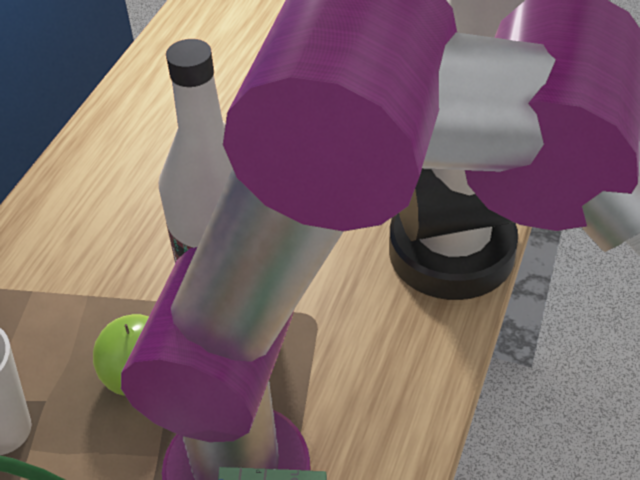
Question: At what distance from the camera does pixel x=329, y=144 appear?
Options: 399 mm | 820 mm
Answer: 399 mm

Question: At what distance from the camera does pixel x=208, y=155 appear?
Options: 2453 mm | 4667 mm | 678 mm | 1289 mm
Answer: 678 mm

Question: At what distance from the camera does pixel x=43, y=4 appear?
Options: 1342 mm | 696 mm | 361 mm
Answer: 1342 mm

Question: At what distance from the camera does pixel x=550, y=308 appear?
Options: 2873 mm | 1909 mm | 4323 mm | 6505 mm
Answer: 1909 mm

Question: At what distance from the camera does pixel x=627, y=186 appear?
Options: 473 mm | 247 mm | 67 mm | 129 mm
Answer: 473 mm

